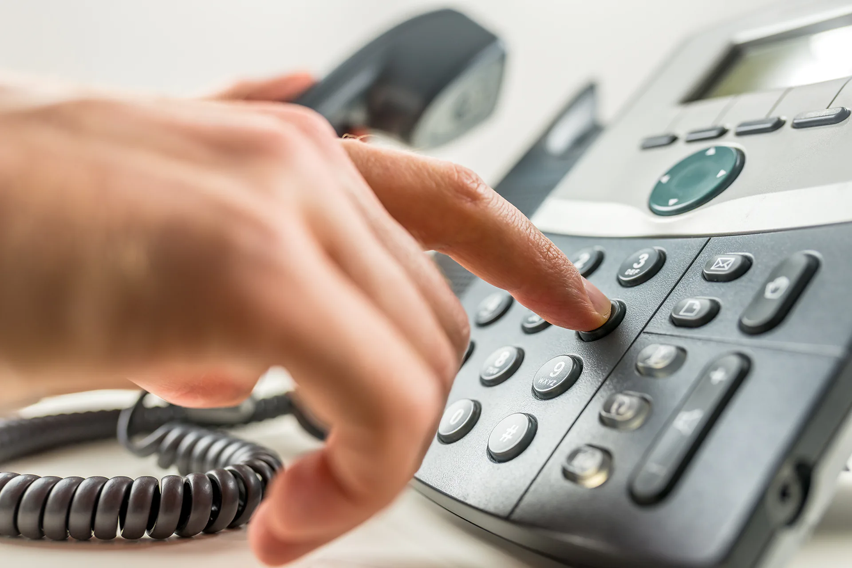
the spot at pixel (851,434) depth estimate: 8.6in.
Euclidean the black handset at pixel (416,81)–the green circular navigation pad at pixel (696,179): 10.1in.
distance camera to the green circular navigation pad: 12.1in.
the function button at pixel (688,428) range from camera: 8.8in.
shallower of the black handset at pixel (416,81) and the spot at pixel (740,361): The spot at pixel (740,361).
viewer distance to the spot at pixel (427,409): 8.3in.
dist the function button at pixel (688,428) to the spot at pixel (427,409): 2.3in.
